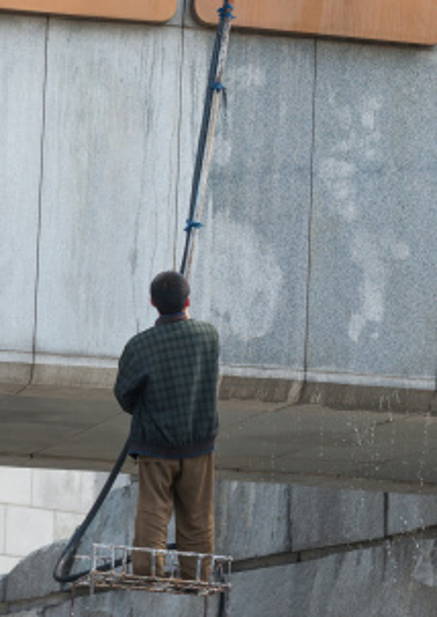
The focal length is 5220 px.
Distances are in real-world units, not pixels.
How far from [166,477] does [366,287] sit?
2623mm

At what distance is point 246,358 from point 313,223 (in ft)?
2.66

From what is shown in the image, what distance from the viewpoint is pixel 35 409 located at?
84.2 ft

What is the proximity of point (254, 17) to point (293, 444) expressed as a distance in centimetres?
323

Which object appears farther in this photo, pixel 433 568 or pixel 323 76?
pixel 433 568

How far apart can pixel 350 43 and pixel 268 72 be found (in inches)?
19.0

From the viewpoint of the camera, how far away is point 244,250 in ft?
80.4

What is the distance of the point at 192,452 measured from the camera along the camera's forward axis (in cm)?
2230

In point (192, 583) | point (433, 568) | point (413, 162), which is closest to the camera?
point (192, 583)

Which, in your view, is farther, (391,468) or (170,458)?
(391,468)

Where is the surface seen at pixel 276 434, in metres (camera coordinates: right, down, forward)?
(0.30, 0.64, 26.58)

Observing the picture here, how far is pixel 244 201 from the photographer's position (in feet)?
80.8

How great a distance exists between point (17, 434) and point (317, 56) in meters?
3.37

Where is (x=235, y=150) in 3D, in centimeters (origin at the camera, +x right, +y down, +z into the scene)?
(8, -75, 2470)

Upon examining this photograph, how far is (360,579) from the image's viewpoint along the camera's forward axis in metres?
32.1

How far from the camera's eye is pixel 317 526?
108 feet

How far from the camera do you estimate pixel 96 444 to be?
27.7 m

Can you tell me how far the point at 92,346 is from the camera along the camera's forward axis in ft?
79.0

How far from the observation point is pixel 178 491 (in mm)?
22440

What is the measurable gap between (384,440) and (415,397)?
162cm

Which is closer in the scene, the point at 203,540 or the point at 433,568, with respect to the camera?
the point at 203,540

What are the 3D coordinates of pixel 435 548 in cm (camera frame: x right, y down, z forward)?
(129, 142, 3100)

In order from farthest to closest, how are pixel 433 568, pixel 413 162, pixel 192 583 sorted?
pixel 433 568
pixel 413 162
pixel 192 583
